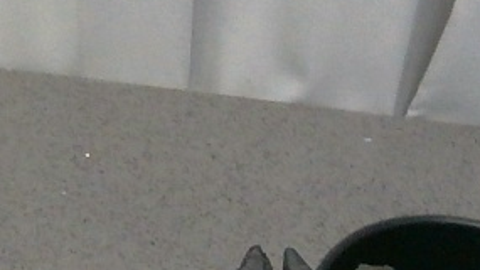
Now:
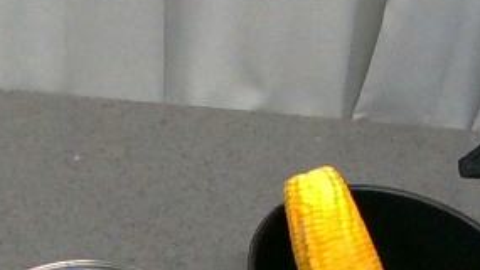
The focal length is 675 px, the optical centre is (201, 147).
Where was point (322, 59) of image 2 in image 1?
[377, 47]
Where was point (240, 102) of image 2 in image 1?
[277, 91]
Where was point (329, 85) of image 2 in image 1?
[382, 77]
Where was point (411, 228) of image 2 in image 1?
out of view
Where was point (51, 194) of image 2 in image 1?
[55, 201]
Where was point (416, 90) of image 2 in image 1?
out of view
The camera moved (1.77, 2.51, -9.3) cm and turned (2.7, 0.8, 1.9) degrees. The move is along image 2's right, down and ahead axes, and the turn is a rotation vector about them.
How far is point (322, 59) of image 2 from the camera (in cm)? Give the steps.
Match in image 1: (377, 47)
Lens distortion: small
Corrected for the turn = (377, 47) rotated by (-2.7, -0.8, -1.9) degrees = (363, 74)
Shift in x = 363 − 322 = 41 px
Pixels from centre = 363 − 201 = 162 px
Depth = (focal length × move right − pixels from centre × move ahead) ÷ shift = (675 × 1.77 − 162 × (-9.3)) ÷ 41 = (1194.75 − (-1506.6)) ÷ 41 = 2701.35 ÷ 41 = 65.9 cm
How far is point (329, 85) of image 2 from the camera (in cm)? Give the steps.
Match in image 1: (382, 77)
Lens distortion: small
Corrected for the turn = (382, 77) rotated by (-2.7, -0.8, -1.9) degrees = (369, 103)
Shift in x = 369 − 329 = 40 px
Pixels from centre = 369 − 201 = 168 px
Depth = (focal length × move right − pixels from centre × move ahead) ÷ shift = (675 × 1.77 − 168 × (-9.3)) ÷ 40 = (1194.75 − (-1562.4)) ÷ 40 = 2757.15 ÷ 40 = 68.9 cm
